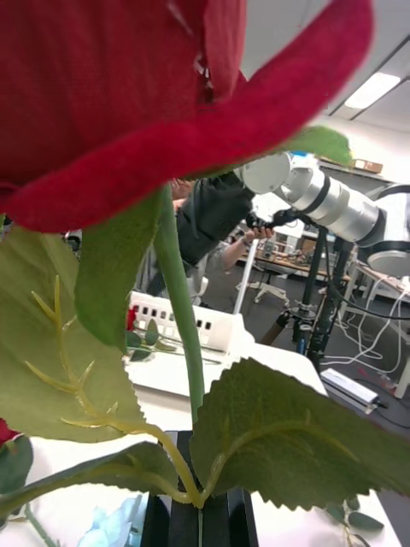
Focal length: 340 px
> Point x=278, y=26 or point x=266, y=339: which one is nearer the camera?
Point x=266, y=339 is closer to the camera.
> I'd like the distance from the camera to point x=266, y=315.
Point x=266, y=315 sits about 11.4 feet away.
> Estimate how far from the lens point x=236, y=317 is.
About 2.9 feet.
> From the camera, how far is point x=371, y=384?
Around 8.6 feet.
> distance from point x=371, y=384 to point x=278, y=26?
10.9 feet or so.
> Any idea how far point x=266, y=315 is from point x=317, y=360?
Just about 7.6 feet.
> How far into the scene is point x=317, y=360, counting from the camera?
Its depth is about 3.8 feet.
